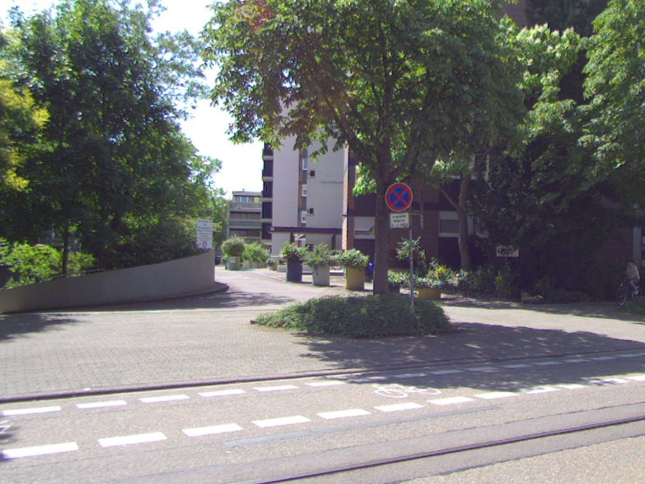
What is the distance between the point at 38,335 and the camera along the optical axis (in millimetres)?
11010

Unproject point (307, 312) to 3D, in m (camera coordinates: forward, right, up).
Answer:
(13.21, -0.30, -1.46)

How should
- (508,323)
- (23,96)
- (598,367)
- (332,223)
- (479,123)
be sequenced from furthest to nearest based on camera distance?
(332,223) → (23,96) → (508,323) → (479,123) → (598,367)

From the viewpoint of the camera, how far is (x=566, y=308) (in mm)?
18232

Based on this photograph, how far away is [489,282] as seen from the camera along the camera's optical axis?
23.8 metres

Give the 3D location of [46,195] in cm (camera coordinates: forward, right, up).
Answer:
(2467, -1080, 173)

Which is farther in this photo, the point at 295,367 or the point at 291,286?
the point at 291,286

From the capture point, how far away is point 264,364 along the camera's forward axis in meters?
8.87

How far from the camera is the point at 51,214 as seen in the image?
20.9 meters

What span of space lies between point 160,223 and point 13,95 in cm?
1041

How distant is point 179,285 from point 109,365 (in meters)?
16.3

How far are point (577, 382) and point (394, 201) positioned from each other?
640cm

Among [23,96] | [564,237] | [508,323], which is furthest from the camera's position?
[564,237]

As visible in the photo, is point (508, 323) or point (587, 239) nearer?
point (508, 323)

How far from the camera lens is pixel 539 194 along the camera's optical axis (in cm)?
2010

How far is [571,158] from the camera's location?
62.9ft

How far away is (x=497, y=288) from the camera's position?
23.4 metres

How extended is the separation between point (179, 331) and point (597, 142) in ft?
45.3

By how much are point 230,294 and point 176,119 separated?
26.5 feet

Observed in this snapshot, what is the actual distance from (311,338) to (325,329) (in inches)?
44.4

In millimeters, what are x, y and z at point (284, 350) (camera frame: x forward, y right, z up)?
(9931, -612, -1702)

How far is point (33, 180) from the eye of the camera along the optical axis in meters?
22.1

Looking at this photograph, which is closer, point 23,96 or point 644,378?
point 644,378
